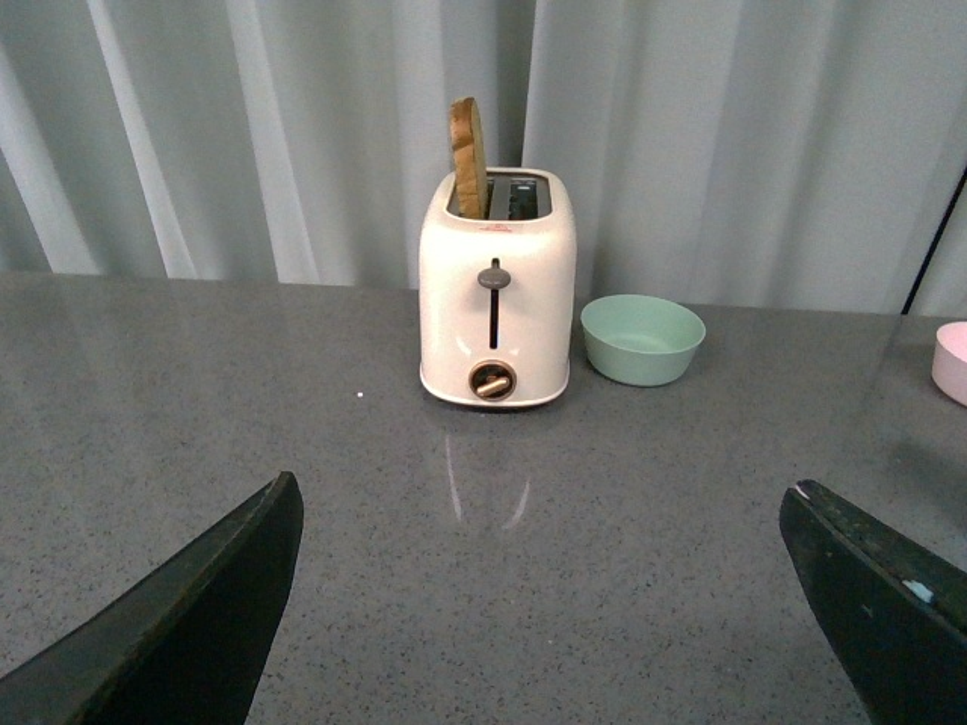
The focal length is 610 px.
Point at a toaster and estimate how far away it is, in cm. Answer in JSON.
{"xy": [494, 272], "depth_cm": 44.5}
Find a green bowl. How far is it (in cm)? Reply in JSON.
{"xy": [632, 331], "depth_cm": 65.4}
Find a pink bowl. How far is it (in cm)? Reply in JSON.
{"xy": [952, 336], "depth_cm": 60.3}
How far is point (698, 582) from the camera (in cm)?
38.3
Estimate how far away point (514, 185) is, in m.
0.60
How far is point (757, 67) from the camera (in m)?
0.60
